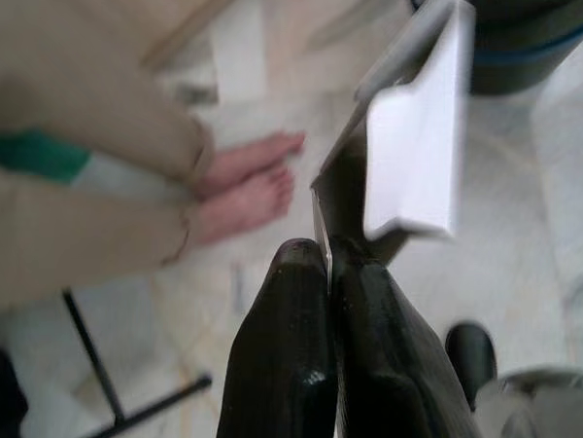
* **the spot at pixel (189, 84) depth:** 83.7 cm
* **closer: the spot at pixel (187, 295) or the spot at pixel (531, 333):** the spot at pixel (531, 333)
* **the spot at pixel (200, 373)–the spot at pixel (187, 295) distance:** 14.8 cm
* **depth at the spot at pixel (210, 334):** 74.8 cm
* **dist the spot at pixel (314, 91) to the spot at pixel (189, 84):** 27.4 cm
